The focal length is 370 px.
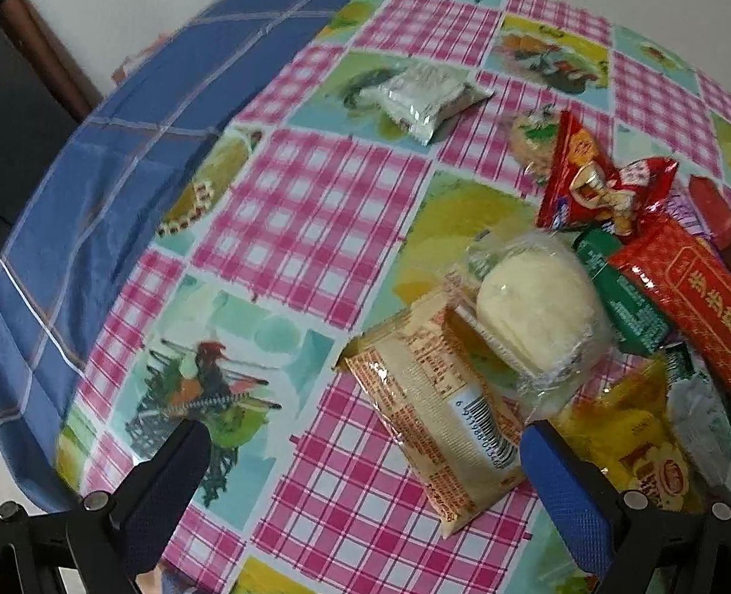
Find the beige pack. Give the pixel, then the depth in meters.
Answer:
(437, 415), 0.137 meters

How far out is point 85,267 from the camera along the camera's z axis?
23.8 cm

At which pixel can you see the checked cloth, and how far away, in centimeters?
(307, 220), 22.1 centimeters

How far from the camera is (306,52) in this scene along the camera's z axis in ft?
0.977

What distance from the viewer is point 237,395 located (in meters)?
0.183

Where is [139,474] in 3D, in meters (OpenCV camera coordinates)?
(-0.055, 0.042, 0.069)

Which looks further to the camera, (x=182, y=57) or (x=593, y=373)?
(x=182, y=57)

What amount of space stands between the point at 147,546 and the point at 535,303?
0.157m

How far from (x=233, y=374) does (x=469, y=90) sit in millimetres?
250

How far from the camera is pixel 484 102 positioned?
0.798 feet

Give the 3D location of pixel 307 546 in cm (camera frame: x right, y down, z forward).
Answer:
(-2.8, 12.1, 14.6)

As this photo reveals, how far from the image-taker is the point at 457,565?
0.438 ft

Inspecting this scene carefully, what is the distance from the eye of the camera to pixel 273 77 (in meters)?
0.288

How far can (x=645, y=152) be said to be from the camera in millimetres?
212

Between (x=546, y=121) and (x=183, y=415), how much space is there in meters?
0.293

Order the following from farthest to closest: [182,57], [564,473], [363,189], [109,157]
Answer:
[182,57]
[109,157]
[363,189]
[564,473]

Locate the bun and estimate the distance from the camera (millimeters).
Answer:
[541,315], 139 millimeters

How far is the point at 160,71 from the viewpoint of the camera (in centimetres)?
34.5

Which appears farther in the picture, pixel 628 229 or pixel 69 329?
pixel 69 329

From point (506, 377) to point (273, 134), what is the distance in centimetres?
23.4
